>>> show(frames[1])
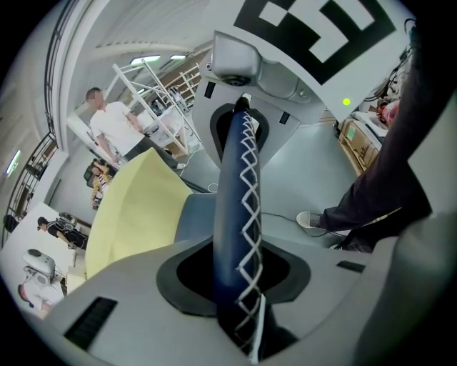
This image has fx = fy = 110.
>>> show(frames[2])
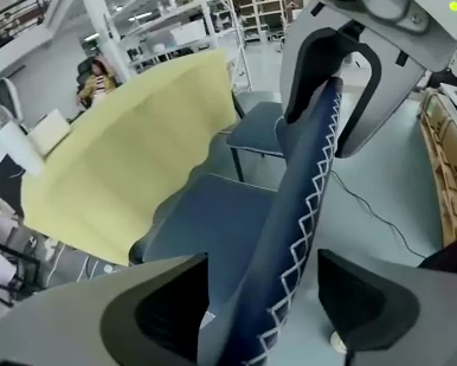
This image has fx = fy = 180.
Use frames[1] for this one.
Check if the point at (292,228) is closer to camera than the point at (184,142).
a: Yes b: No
a: Yes
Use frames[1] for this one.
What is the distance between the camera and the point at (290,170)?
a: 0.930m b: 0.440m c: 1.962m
a: 0.930m
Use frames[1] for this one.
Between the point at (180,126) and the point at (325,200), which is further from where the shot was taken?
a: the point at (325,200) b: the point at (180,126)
b: the point at (180,126)
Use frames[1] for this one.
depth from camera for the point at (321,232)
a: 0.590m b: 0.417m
a: 0.590m
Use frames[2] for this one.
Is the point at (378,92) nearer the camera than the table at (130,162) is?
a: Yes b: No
a: Yes
